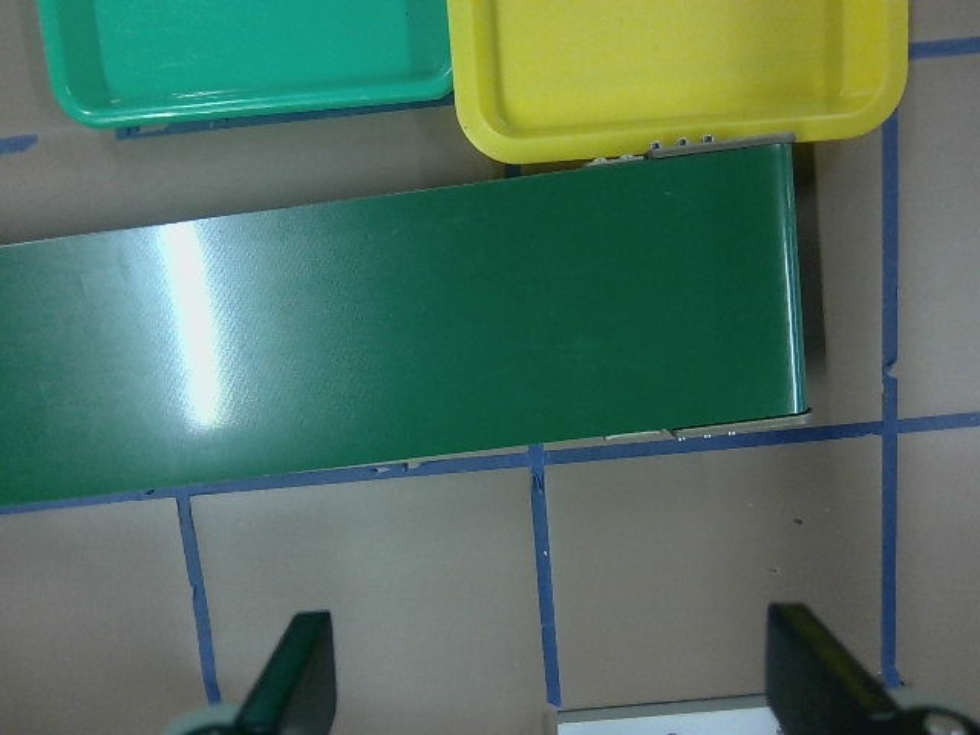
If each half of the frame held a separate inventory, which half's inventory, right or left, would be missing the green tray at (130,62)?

right

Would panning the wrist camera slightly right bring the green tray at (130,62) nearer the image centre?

no

